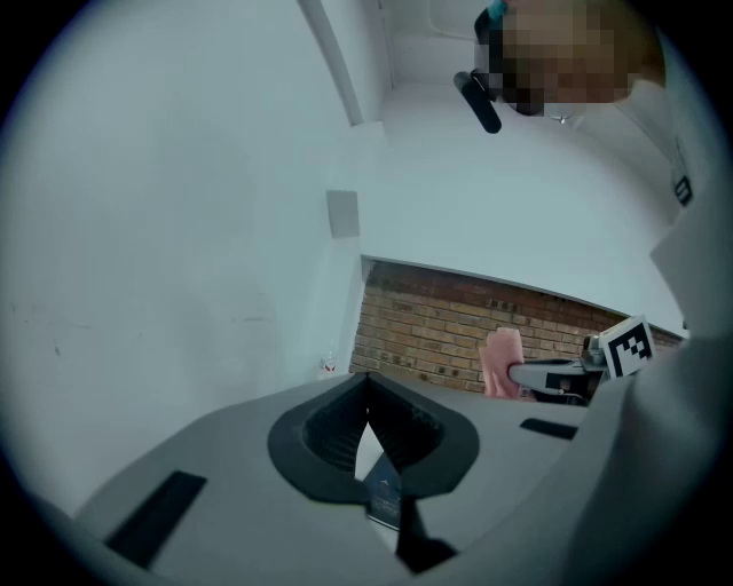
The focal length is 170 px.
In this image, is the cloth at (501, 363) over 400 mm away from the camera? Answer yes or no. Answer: no
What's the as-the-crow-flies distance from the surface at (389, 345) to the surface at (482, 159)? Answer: ~1203 mm
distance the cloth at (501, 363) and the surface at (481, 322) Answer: About 782 mm.
